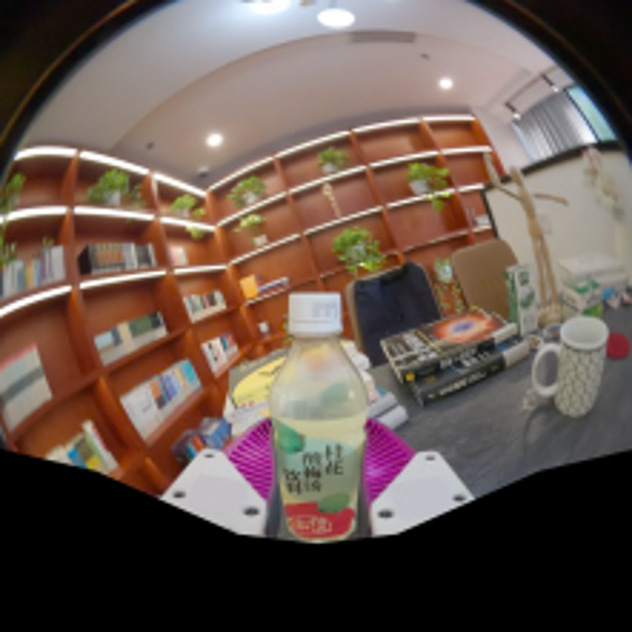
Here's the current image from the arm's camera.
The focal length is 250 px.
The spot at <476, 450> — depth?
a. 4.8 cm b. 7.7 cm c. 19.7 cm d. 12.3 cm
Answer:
c
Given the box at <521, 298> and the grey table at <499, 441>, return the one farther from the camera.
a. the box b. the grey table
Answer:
a
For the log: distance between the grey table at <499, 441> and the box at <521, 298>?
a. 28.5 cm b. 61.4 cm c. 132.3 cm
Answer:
a
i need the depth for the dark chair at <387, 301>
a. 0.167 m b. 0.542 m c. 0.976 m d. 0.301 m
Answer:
c
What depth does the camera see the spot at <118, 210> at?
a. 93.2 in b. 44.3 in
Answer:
b
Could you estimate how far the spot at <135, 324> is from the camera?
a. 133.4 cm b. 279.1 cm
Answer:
a
